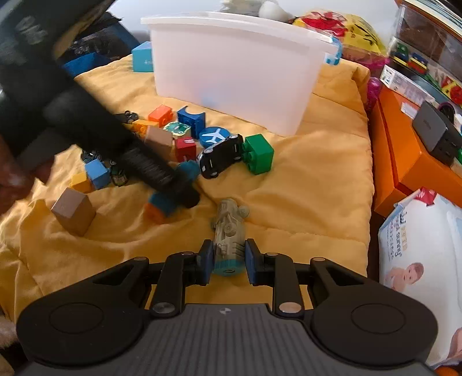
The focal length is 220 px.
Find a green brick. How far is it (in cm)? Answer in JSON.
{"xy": [258, 153], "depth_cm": 20.2}
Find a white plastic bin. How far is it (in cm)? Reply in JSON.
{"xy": [231, 72], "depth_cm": 23.2}
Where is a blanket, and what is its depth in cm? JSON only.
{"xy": [303, 188], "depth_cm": 20.8}
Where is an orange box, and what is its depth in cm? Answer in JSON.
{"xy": [404, 162], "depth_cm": 17.5}
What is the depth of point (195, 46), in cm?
22.0
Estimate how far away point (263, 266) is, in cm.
9.6
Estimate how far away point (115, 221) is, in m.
0.17
